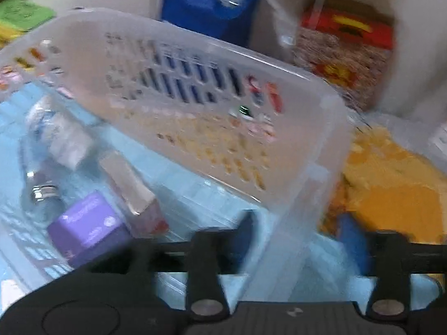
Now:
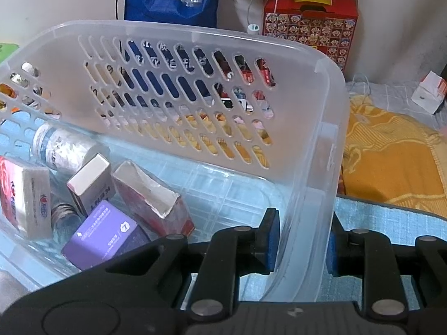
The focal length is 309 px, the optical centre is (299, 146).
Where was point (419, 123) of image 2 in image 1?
[434, 167]
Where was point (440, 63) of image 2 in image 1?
out of view
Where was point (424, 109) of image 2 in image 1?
[442, 152]
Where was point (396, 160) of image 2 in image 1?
[402, 201]
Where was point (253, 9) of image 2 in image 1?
[291, 21]
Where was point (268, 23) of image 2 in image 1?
[303, 39]
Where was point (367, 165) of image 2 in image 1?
[372, 200]
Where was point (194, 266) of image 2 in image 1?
on the gripper
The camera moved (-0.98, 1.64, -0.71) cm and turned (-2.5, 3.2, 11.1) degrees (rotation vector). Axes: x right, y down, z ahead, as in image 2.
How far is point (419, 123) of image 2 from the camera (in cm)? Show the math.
Same point in image 1: (434, 167)
Lens distortion: too large to triangulate
Depth ≈ 67.5 cm
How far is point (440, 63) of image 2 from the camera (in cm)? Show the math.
Same point in image 1: out of view, so can't triangulate
Depth ≈ 100.0 cm
